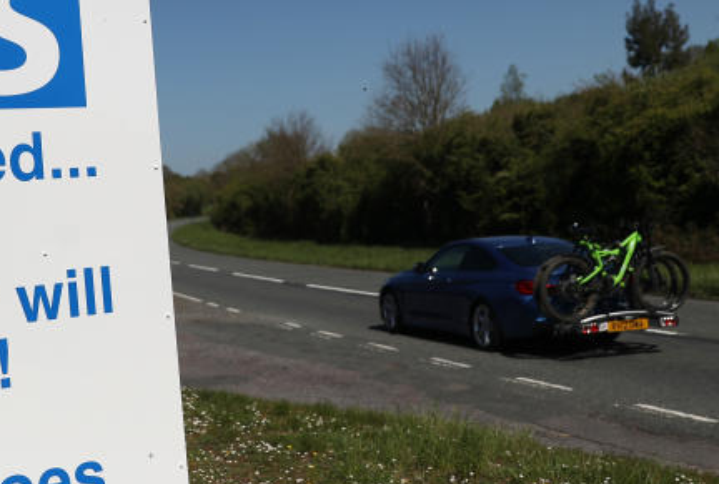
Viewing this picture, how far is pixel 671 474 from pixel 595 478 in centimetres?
45

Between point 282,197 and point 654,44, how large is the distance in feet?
130

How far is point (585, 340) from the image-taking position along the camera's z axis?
13.0 m

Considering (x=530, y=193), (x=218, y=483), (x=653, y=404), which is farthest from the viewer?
(x=530, y=193)

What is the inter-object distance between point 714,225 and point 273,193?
3075cm

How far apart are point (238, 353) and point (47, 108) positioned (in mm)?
10701

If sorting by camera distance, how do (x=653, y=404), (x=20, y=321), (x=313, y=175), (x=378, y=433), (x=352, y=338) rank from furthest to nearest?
(x=313, y=175)
(x=352, y=338)
(x=653, y=404)
(x=378, y=433)
(x=20, y=321)

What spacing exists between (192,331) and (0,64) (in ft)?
43.1

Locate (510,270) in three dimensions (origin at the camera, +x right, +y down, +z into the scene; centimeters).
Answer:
(179, 32, 1229)

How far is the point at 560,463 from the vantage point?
21.2ft

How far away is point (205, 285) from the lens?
82.6 ft

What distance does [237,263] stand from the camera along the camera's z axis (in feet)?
114

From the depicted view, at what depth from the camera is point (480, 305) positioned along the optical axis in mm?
12709

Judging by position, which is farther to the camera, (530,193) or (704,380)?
(530,193)

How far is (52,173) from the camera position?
2334mm

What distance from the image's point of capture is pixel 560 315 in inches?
456

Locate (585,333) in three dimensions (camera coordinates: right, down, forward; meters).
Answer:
(2.47, 0.99, 11.47)

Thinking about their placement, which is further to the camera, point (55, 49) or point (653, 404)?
point (653, 404)

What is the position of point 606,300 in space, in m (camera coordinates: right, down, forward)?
(2.78, 0.64, 11.74)

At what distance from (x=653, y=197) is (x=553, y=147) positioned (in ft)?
13.0

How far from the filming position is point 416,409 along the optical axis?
8.93 metres

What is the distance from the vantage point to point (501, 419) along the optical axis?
8.57 meters

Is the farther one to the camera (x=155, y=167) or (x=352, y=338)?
(x=352, y=338)
